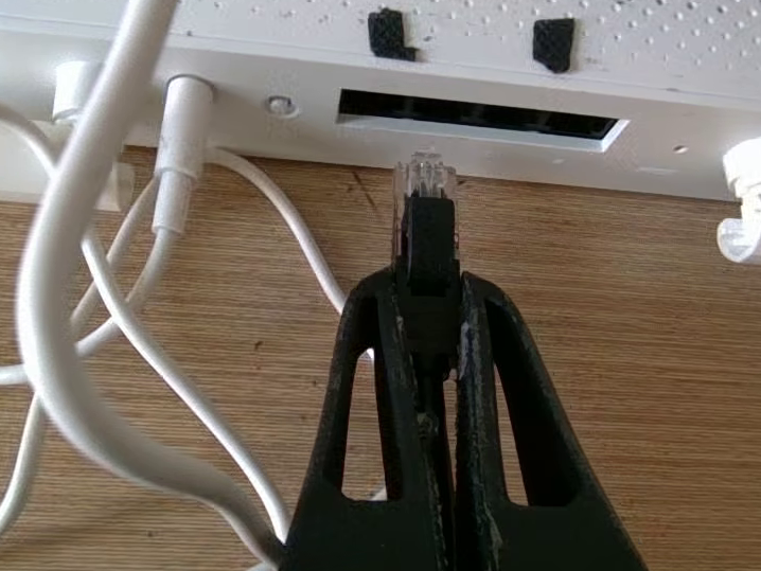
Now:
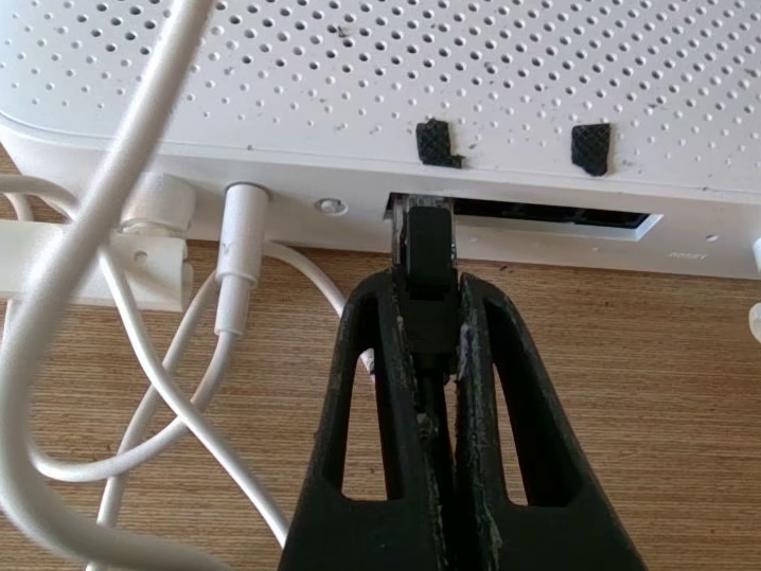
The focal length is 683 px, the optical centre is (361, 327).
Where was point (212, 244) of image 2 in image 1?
[153, 144]
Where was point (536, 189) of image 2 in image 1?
[495, 86]
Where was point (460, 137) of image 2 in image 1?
[415, 28]
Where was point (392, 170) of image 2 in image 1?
[343, 61]
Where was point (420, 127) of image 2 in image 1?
[372, 17]
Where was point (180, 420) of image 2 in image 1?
[114, 327]
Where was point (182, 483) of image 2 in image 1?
[114, 391]
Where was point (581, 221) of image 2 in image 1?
[545, 130]
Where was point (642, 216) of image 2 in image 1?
[609, 123]
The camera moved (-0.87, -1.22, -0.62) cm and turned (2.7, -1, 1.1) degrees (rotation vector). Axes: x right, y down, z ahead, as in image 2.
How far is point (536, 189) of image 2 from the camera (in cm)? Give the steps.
Match in image 1: (495, 86)
Lens distortion: small
Without the rotation = (495, 86) rotated by (-2.7, 1, -1.1) degrees = (501, 118)
Parallax in y = 118 − 189 = -71 px
Pixels from centre = 118 − 327 = -209 px
Depth = (focal length × move down − pixels from centre × move ahead) ÷ parallax = (683 × (-1.22) − (-209) × (-0.62)) ÷ (-71) = (-833.26 − 129.58) ÷ (-71) = -962.84 ÷ (-71) = 13.6 cm
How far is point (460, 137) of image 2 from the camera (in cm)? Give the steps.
Match in image 1: (415, 28)
Lens distortion: small
Without the rotation = (415, 28) rotated by (-2.7, 1, -1.1) degrees = (421, 64)
Parallax in y = 64 − 137 = -73 px
Pixels from centre = 64 − 327 = -263 px
Depth = (focal length × move down − pixels from centre × move ahead) ÷ parallax = (683 × (-1.22) − (-263) × (-0.62)) ÷ (-73) = (-833.26 − 163.06) ÷ (-73) = -996.32 ÷ (-73) = 13.6 cm
